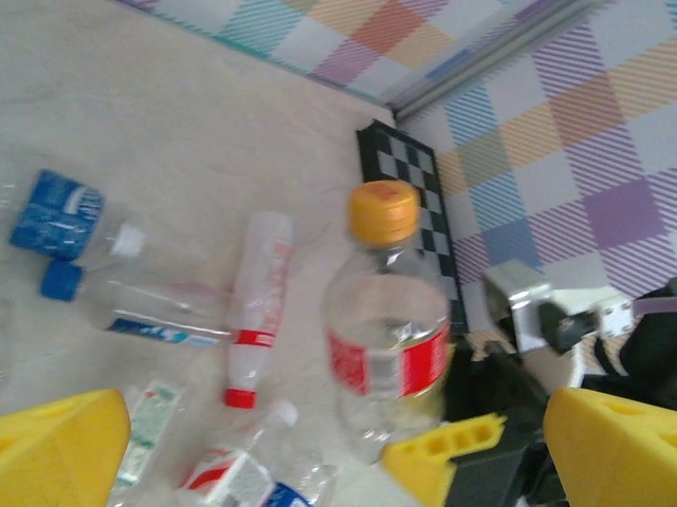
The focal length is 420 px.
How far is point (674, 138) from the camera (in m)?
0.579
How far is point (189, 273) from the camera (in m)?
0.429
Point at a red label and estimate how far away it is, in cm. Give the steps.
Pixel: (379, 374)
Opposite edges: (332, 367), (447, 359)
Size in pixels = √((447 − 332)² + (367 − 359)²) = 115 px
Real size ≈ 5.6 cm
Depth = focal length × real size ÷ size in pixels = 420 × 5.6 ÷ 115 = 20.5 cm
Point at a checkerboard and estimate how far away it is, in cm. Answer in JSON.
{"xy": [391, 155], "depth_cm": 69.5}
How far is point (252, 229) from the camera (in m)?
0.451
